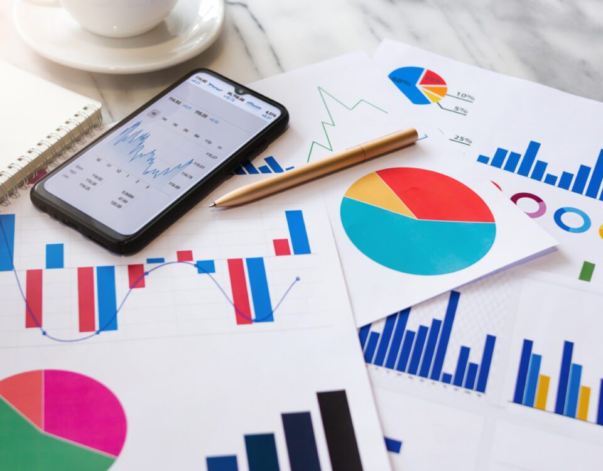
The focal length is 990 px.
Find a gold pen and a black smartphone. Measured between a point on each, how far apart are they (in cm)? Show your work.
Gold pen: pixel (317, 167), depth ≈ 55.4 cm
Black smartphone: pixel (159, 161), depth ≈ 54.0 cm
Difference in the image plane ≈ 8.6 cm
Depth difference = 55.4 − 54.0 = 1.4 cm
Total distance = √(difference in the image plane² + depth difference²) = √(8.6² + 1.4²) = 8.7 cm
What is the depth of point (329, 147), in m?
0.57
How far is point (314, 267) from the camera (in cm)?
51.7
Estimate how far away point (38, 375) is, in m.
0.47
